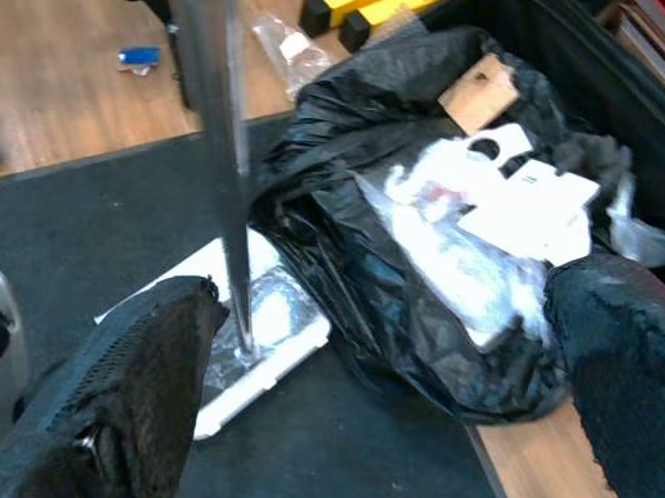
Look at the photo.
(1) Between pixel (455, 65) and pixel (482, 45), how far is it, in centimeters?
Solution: 4.7 centimeters
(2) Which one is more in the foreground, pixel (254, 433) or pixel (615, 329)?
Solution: Pixel (615, 329)
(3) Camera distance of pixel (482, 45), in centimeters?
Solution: 70.8 centimeters
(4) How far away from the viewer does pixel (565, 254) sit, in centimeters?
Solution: 61.8 centimeters
